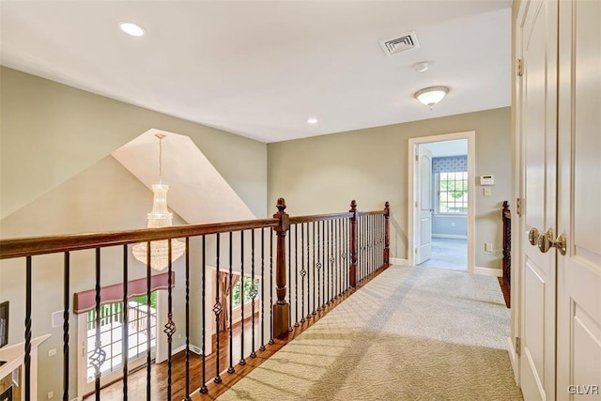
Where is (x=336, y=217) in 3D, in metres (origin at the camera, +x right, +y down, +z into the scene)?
(0.38, 0.18, 2.91)

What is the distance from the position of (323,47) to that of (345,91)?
3.09 ft

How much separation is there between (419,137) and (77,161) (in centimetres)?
443

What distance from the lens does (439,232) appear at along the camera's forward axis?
8156mm

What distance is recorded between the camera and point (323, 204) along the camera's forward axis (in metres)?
5.15

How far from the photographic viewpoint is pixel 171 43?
7.18 feet

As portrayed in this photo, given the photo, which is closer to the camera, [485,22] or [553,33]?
[553,33]

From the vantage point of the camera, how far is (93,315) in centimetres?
526

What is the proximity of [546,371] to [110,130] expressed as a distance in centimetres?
414

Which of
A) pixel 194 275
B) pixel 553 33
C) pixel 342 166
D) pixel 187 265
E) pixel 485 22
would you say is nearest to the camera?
pixel 553 33

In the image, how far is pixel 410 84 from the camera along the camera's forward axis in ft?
9.54

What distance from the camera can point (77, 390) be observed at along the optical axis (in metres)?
4.68

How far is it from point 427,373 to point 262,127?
13.0 ft

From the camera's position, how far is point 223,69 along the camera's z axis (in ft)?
8.64

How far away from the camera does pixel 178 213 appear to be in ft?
21.0

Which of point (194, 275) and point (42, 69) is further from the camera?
point (194, 275)

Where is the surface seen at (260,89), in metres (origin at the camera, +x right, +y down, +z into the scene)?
(-0.45, -1.24, 3.09)

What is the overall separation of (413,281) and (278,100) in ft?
9.16

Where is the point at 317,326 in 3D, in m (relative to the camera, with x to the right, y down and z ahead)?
(0.14, 1.03, 2.25)

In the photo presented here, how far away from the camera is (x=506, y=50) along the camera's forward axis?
7.48ft

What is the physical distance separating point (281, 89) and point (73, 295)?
4.83m

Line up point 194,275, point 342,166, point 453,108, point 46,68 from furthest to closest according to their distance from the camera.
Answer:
point 194,275 > point 342,166 > point 453,108 > point 46,68

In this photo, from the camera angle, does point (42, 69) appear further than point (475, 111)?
No
